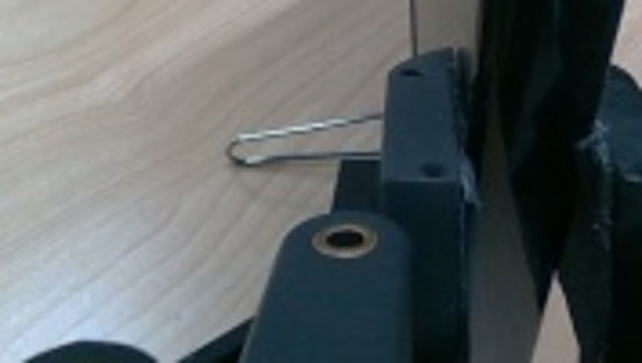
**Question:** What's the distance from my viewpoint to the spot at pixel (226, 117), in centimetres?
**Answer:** approximately 31.3 centimetres

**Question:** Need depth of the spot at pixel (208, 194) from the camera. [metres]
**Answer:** approximately 0.292 metres

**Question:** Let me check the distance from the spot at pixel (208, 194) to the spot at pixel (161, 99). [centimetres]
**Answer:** approximately 4.6 centimetres

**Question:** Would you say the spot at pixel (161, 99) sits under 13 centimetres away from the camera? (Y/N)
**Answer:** N

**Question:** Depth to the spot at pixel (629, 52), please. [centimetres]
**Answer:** approximately 40.1 centimetres

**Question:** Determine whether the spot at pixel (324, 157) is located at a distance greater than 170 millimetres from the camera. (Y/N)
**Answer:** Y

